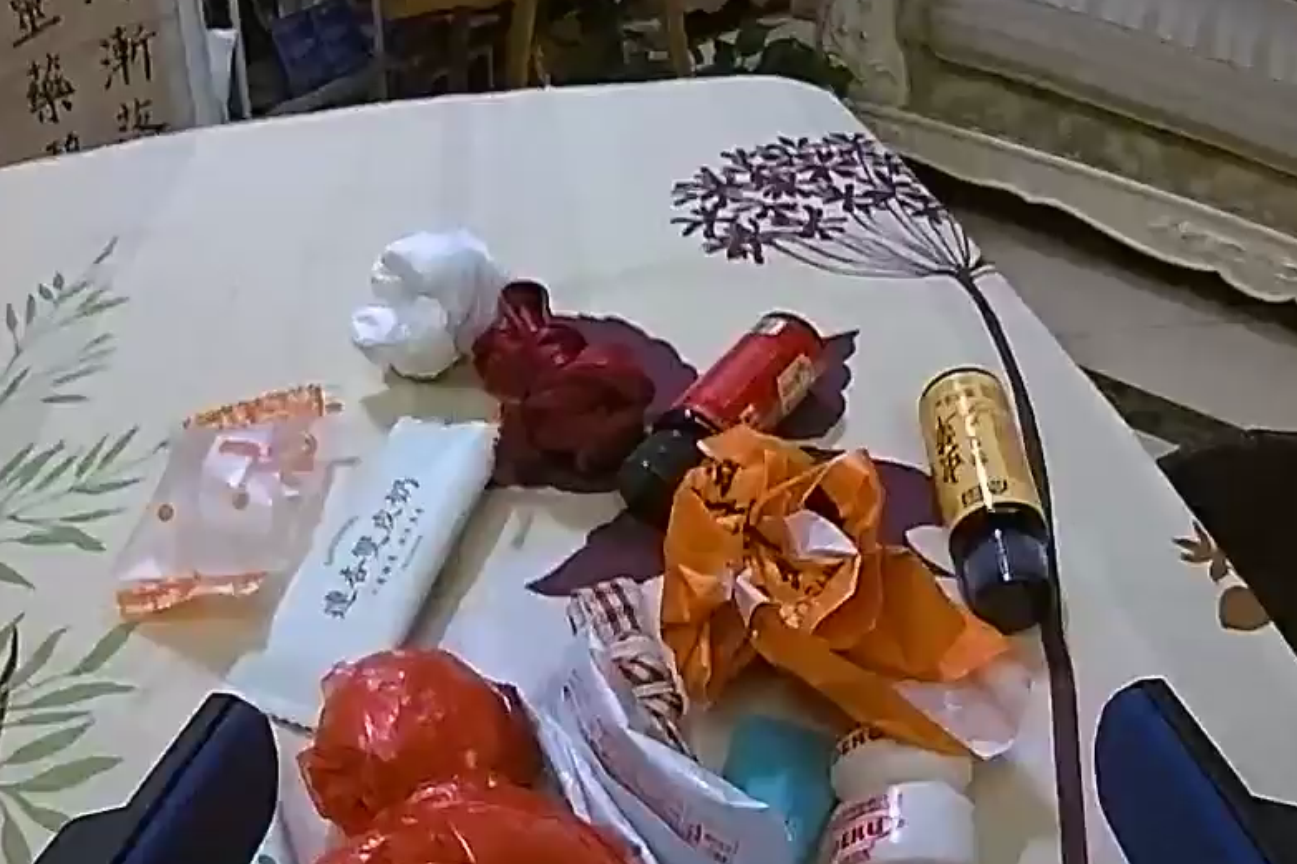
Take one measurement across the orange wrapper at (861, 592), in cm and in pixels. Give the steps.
Physical size: about 6.1 cm
Edges: (665, 551), (975, 617)
Size in the image = sqrt((975 - 665)^2 + (617 - 551)^2) = 317 px
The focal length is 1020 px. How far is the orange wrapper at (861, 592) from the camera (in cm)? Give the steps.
Depth = focal length * physical size / size in the image = 1020 * 6.1 / 317 = 19.6 cm
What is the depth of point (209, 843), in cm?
8.6
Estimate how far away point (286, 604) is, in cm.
21.2
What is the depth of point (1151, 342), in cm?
145.7
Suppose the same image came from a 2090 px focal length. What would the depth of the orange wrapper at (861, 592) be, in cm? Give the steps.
Depth = focal length * physical size / size in the image = 2090 * 6.1 / 317 = 40.2 cm
